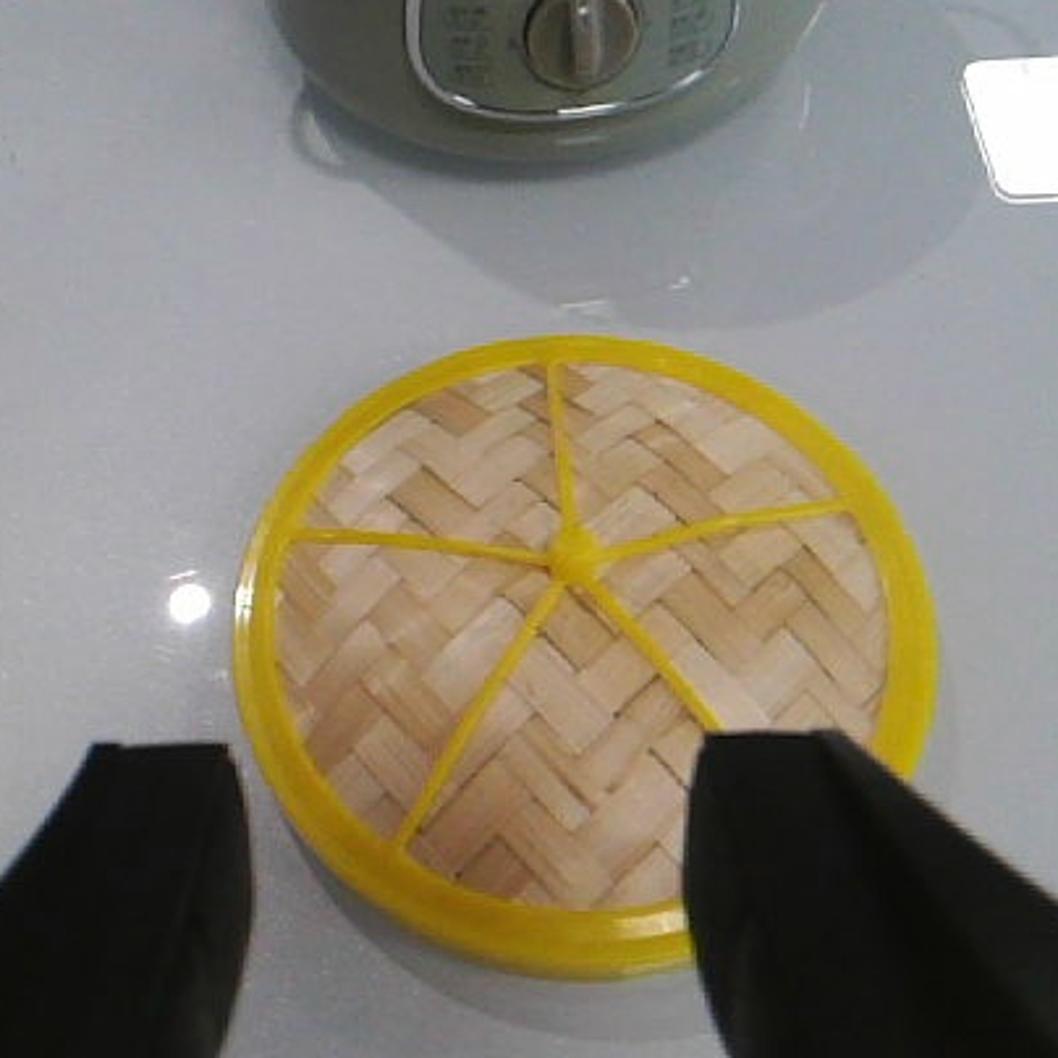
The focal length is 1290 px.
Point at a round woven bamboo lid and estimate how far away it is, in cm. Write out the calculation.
Pixel: (561, 559)
Endpoints: (319, 855), (818, 427)
Size in the image = sqrt((818 - 319)^2 + (855 - 427)^2) = 657 px
Physical size: about 21.7 cm
Distance = focal length * physical size / size in the image = 1290 * 21.7 / 657 = 42.6 cm
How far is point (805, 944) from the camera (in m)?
0.083
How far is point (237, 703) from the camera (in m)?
0.405
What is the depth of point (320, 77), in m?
0.538
